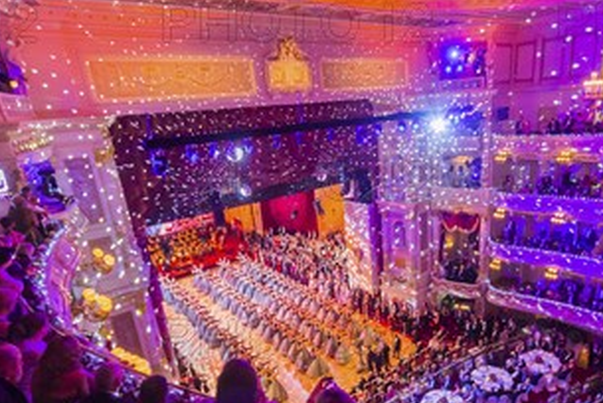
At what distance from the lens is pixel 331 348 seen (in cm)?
1412

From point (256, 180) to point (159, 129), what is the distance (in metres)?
2.93

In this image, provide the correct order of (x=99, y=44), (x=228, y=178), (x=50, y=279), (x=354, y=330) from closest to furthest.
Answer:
(x=50, y=279) → (x=99, y=44) → (x=228, y=178) → (x=354, y=330)

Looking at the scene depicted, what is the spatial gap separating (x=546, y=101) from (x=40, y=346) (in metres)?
16.2

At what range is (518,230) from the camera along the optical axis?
1680 centimetres

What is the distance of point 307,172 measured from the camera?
13.4 meters

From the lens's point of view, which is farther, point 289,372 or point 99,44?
point 289,372

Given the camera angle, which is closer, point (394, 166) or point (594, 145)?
point (594, 145)

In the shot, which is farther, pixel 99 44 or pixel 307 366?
pixel 307 366

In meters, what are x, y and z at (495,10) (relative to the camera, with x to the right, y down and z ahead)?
(5.42, -5.21, 12.10)

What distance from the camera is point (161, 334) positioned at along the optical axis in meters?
11.6

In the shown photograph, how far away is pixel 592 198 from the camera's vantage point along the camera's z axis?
1363 cm

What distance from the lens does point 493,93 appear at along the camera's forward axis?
596 inches

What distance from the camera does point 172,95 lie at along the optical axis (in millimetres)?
10753

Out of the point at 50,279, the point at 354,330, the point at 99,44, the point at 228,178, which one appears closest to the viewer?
the point at 50,279

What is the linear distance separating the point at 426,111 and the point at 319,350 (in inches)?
346

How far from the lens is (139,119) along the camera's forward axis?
1032cm

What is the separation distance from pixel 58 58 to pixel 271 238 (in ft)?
52.9

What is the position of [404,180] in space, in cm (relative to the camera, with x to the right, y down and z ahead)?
(386, -71, 1601)

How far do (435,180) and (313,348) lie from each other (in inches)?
293

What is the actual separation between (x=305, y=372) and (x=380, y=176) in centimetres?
734

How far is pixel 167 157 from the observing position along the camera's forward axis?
11.1 metres

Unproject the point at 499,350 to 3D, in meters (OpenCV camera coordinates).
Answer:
(6.43, 4.84, 13.33)
